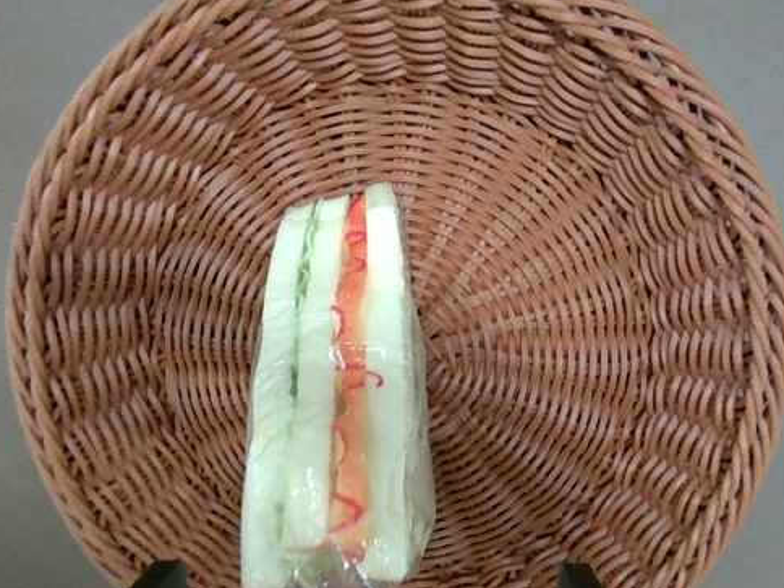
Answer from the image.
would 25 centimetres of forward travel leave the gripper short of the reddish-brown wicker basket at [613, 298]
Format: JSON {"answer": false}
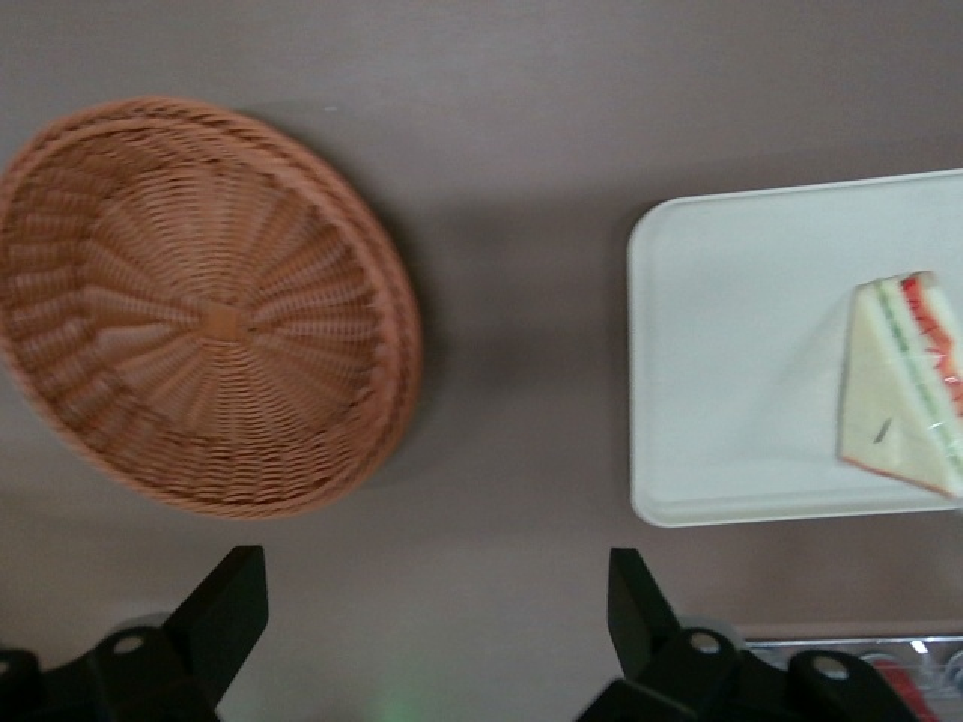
would 40 centimetres of forward travel leave the gripper short of the reddish-brown woven basket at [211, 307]
Format: JSON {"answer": false}
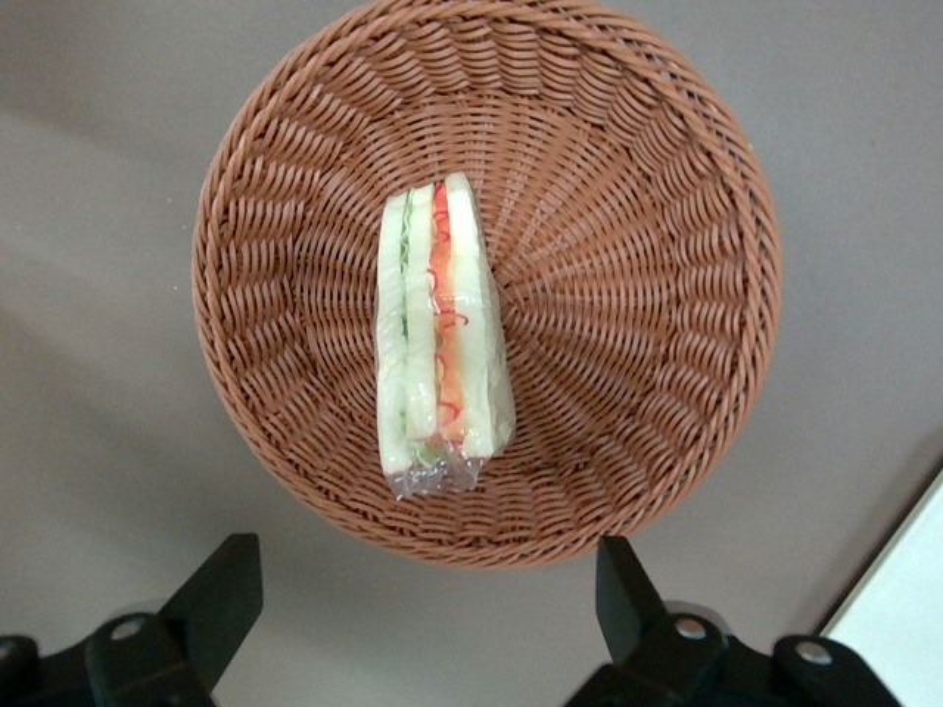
would 7 centimetres of forward travel leave the gripper short of the basket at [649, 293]
Format: JSON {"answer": true}
